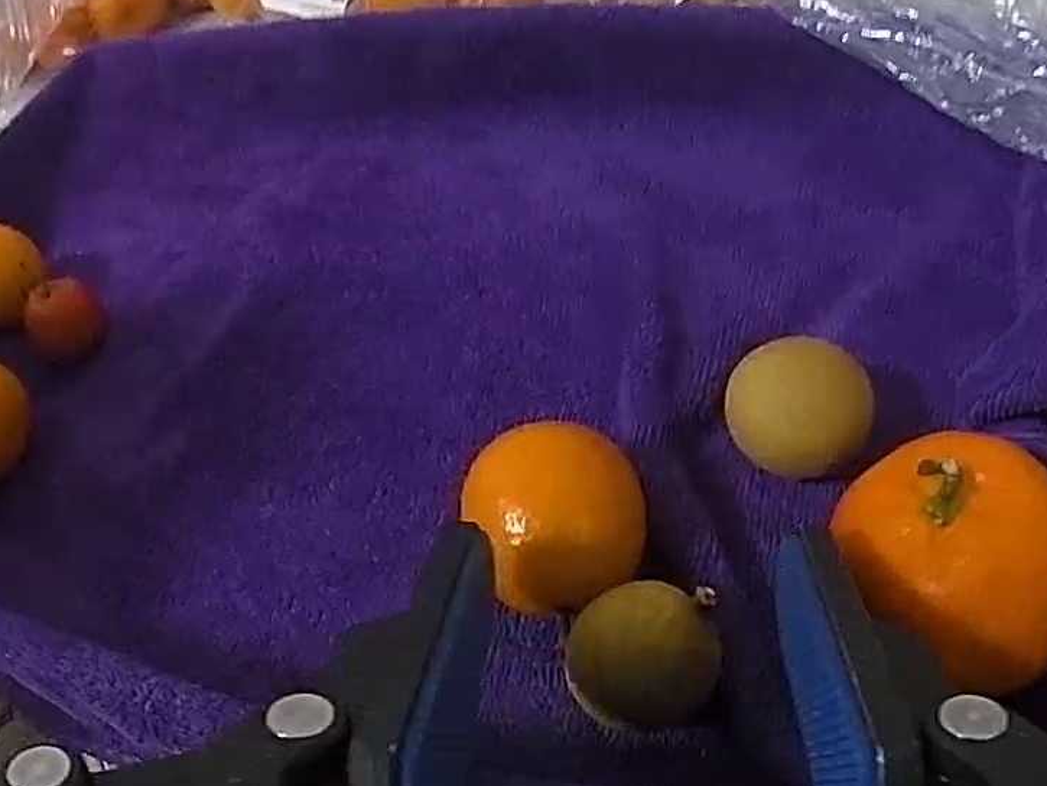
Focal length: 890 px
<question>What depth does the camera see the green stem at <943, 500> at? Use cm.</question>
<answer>11.7 cm.</answer>
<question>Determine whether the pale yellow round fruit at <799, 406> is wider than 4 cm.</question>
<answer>No.</answer>
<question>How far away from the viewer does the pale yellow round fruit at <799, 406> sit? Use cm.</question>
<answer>15.1 cm.</answer>
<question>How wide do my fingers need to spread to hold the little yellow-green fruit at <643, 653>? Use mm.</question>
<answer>23 mm.</answer>
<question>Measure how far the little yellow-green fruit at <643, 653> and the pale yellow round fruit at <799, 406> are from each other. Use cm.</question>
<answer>5.2 cm.</answer>
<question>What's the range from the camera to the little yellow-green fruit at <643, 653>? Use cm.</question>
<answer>12.3 cm.</answer>
